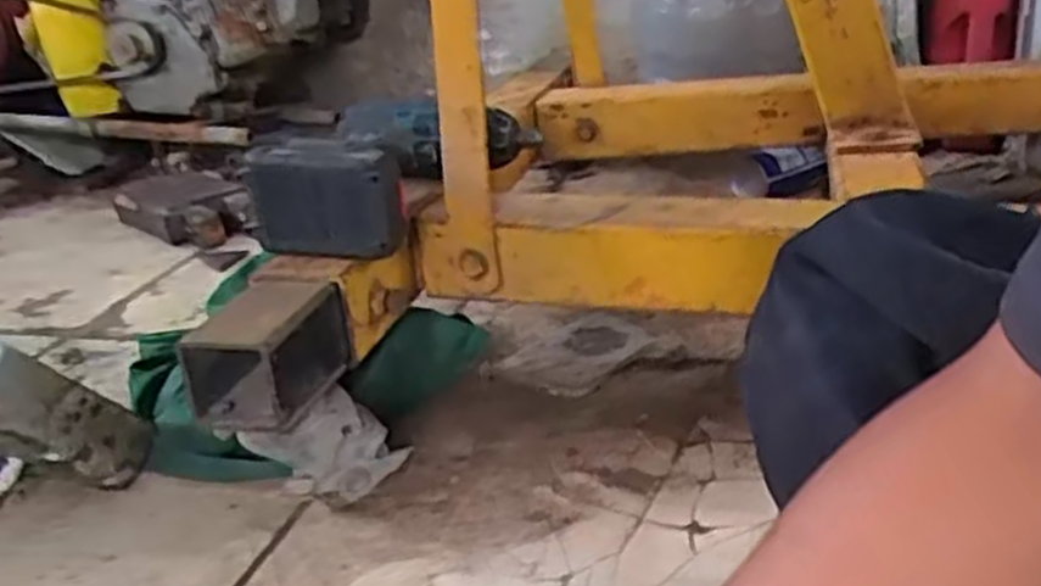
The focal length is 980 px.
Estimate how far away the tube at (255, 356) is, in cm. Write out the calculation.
Edge pixels: (178, 355), (352, 355)
Real span ≈ 11.7 cm
Span in pixels = 352 - 178 = 174 px
Distance from the camera = focal length · real span / span in pixels = 980 · 11.7 / 174 = 65.9 cm
